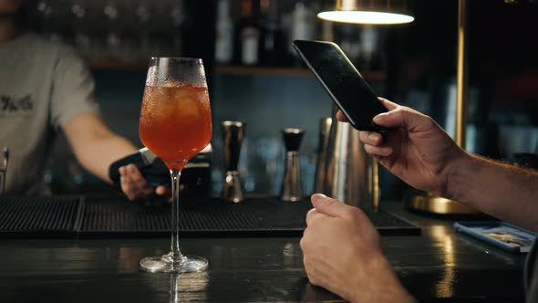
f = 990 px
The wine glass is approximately 3.0 inches in width.
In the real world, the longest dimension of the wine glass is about 8.9 inches.
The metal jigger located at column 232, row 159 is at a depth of 54.3 inches.
